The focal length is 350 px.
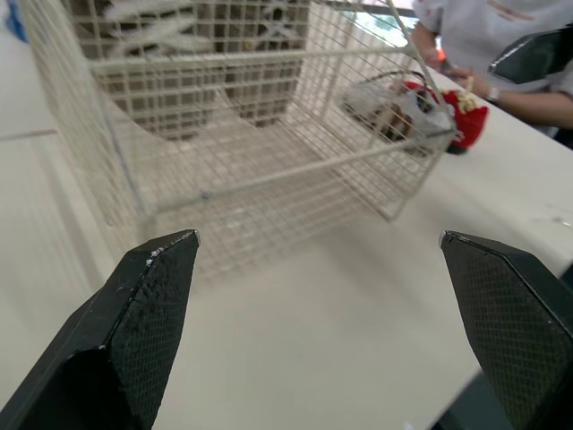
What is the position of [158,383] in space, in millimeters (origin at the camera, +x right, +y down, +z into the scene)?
(-26, 35, 71)

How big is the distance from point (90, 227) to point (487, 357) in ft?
0.91

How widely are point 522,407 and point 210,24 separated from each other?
271 millimetres

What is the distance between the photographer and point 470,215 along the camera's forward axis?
40.1 cm

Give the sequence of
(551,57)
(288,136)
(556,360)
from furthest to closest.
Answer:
(288,136)
(551,57)
(556,360)

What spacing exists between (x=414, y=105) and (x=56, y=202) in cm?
40.1

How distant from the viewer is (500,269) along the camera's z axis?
0.07m

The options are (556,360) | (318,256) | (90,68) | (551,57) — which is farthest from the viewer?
(318,256)

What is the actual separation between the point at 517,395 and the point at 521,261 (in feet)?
0.09

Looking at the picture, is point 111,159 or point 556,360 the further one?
point 111,159

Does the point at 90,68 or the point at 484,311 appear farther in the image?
the point at 90,68

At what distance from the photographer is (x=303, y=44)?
331mm

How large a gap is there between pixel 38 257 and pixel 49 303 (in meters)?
0.04

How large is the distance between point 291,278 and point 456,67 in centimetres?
94.6

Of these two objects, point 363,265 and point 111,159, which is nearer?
point 111,159

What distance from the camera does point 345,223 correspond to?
0.34m

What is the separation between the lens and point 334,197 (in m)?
0.37

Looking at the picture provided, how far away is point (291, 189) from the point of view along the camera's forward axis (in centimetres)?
36.0

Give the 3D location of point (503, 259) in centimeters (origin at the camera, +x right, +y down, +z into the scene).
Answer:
(4.5, 1.0, 7.3)

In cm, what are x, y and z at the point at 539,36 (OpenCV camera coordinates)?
(15.4, -10.8, 21.6)

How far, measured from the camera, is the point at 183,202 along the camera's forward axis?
0.16 metres

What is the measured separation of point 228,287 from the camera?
0.867 feet

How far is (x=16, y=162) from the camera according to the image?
304 mm
